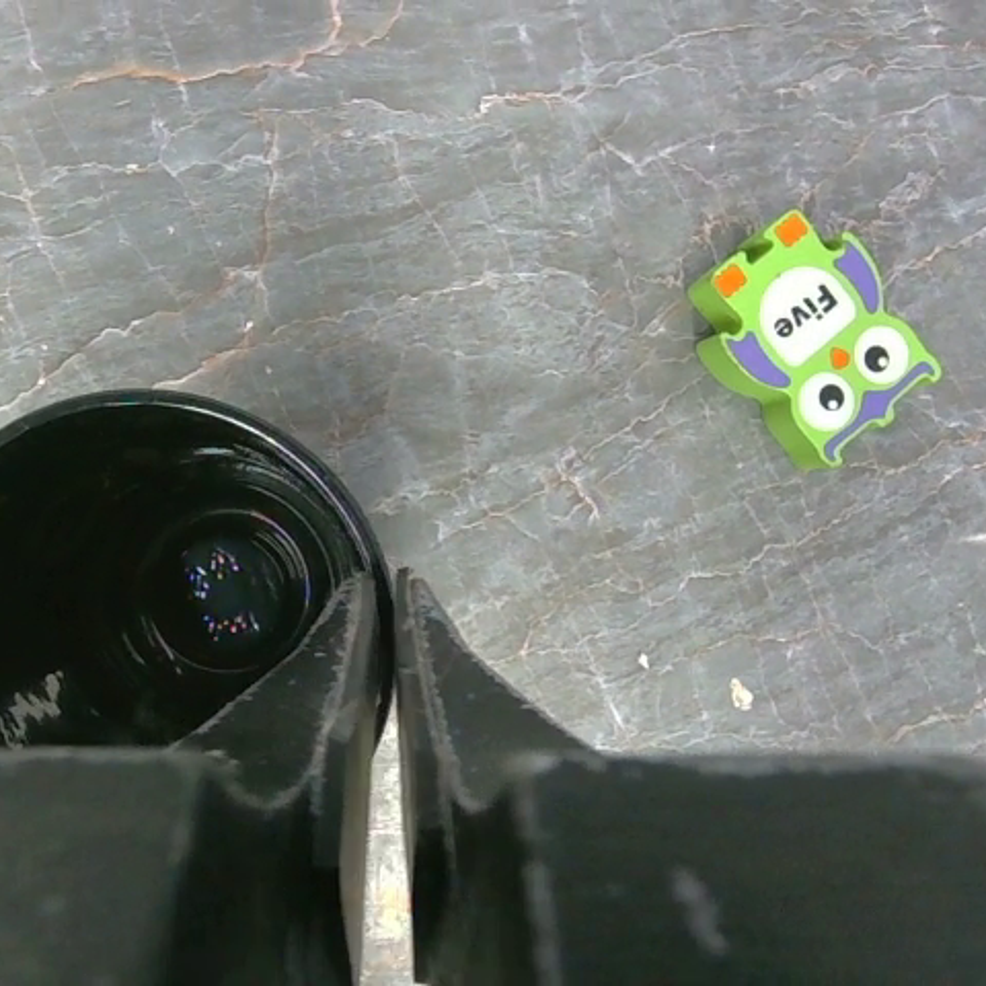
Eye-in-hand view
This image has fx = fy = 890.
Q1. Before the grasp: does the green owl block at (812, 350) fit within a 10 cm grip aperture?
A1. Yes.

Q2. What is the direct line distance between the black cup at (134, 545) and the green owl block at (812, 350)? Tell me briefly.
A2. They're about 20.3 cm apart.

Q3. Could you figure out which of the black cup at (134, 545) and the green owl block at (812, 350) is farther away? Tell me briefly.
A3. My answer is the green owl block.

